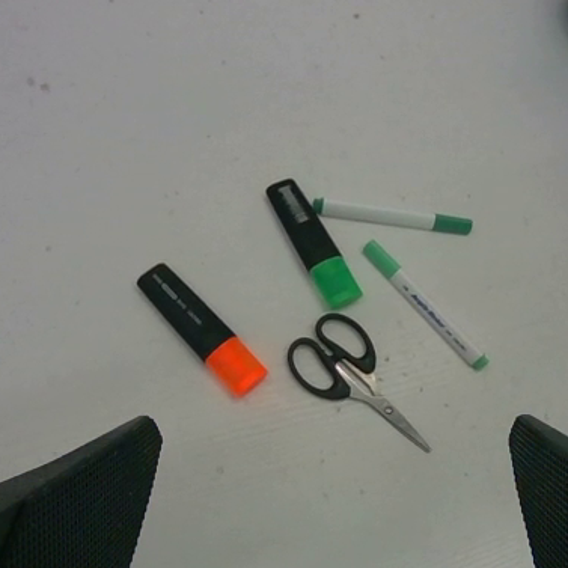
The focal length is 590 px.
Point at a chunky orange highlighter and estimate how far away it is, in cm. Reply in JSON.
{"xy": [172, 296], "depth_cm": 38.3}
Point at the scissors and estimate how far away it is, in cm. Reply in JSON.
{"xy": [353, 371], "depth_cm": 40.0}
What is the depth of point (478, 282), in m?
0.44
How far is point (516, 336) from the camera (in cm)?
43.6
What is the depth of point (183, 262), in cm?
40.5
